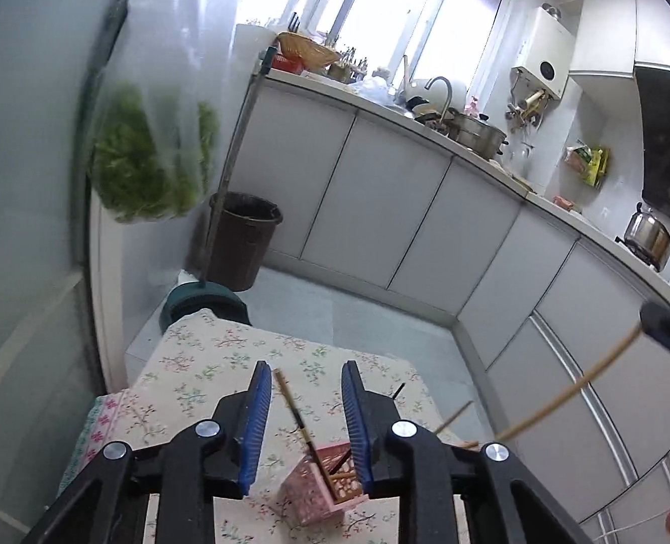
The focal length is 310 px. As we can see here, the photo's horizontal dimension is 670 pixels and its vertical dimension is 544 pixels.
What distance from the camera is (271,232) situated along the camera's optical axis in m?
1.023

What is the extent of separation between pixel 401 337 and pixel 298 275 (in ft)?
1.674

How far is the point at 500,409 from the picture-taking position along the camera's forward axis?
3.066 feet

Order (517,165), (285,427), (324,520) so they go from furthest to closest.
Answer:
(517,165), (285,427), (324,520)

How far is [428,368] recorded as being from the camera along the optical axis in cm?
113.4

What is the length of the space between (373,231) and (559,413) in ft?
3.148

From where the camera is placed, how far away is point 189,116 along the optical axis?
0.144 metres

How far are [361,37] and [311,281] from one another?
144.1cm

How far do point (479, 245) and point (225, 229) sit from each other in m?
1.035

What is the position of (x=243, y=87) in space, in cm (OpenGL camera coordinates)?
(-30.2, 65.4, -91.1)

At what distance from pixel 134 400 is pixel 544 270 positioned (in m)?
1.240

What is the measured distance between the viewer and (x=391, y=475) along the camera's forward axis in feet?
0.210

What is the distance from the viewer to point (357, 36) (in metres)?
1.421

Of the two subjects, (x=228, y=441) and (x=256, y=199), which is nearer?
(x=228, y=441)

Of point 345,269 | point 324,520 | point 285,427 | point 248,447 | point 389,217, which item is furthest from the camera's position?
point 345,269

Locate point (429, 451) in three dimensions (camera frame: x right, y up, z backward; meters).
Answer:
(0.025, -0.044, -0.065)

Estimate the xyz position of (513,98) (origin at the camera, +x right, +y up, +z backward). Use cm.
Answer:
(106.0, 102.5, -137.9)

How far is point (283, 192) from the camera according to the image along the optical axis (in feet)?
3.768

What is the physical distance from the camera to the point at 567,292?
824mm

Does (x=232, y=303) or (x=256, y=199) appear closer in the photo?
(x=232, y=303)

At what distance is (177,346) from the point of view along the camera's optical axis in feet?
1.491

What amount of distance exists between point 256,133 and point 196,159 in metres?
0.995

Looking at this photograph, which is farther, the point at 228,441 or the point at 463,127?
the point at 463,127
